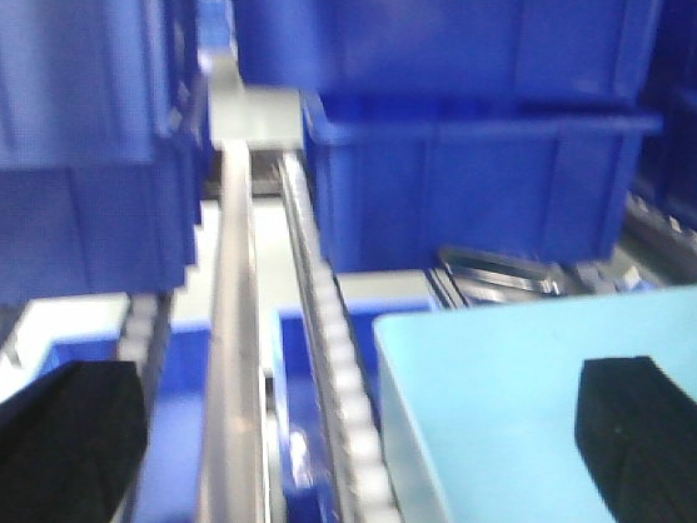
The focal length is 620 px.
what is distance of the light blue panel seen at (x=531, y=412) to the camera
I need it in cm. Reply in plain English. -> It's roughly 44.0 centimetres from the lens.
